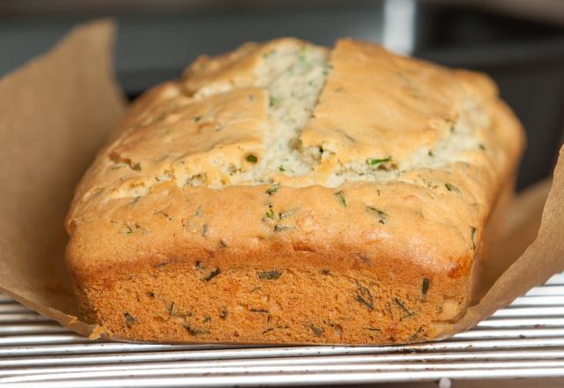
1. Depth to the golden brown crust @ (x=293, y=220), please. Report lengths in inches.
About 10.8 in.
